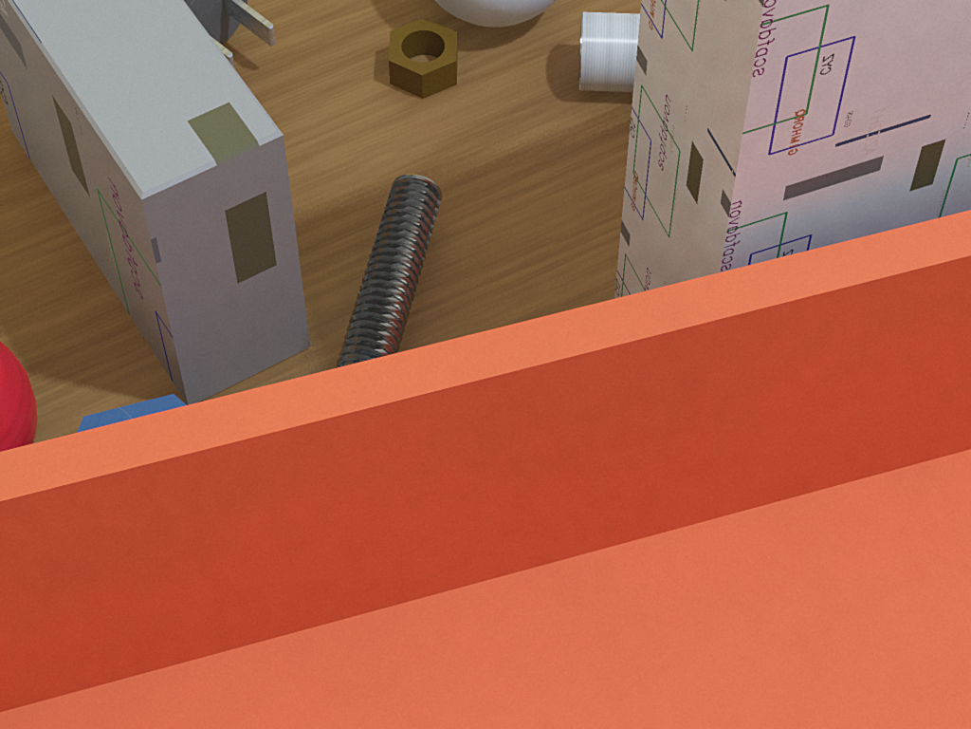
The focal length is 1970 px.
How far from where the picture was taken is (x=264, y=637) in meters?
0.384

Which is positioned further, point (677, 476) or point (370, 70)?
point (370, 70)

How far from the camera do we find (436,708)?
14.84 inches

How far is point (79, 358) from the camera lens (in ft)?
1.400

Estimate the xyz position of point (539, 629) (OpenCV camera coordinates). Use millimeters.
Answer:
(10, 52, 386)

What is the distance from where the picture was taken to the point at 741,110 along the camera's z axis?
1.061ft

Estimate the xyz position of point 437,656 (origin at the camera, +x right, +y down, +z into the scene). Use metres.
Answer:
(-0.009, 0.057, 0.383)

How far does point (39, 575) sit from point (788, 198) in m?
0.146

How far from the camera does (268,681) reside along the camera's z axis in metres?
0.380

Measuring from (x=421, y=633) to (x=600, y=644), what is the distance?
0.035 metres

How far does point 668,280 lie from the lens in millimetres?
387

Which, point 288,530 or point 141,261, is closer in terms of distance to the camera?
point 288,530

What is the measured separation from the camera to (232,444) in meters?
0.327

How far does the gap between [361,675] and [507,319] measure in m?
0.091

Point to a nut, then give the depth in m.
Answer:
[423, 44], 0.474 m

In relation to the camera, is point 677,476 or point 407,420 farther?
point 677,476

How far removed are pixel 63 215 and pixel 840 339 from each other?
0.613 ft

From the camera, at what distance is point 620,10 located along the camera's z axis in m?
0.485
